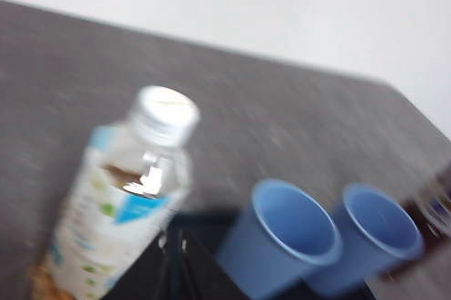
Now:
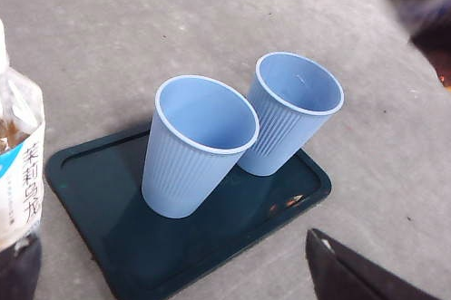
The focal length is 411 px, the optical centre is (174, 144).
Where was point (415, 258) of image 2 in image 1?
out of view
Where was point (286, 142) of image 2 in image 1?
[356, 271]
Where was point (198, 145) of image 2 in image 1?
[280, 242]
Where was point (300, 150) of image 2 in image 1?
[365, 285]
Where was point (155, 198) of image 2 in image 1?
hidden
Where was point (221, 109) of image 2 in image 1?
[304, 221]
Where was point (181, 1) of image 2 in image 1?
[280, 119]
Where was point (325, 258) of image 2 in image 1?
on the gripper
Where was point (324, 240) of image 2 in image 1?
on the gripper
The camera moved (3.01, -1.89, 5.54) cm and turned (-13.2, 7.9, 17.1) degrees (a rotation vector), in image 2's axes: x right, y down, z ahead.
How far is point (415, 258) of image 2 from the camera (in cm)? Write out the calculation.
Same point in image 1: out of view, so can't triangulate
Estimated depth ≈ 42.3 cm
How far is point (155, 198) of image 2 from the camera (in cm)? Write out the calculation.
Same point in image 1: hidden, so can't triangulate
Estimated depth ≈ 35.7 cm
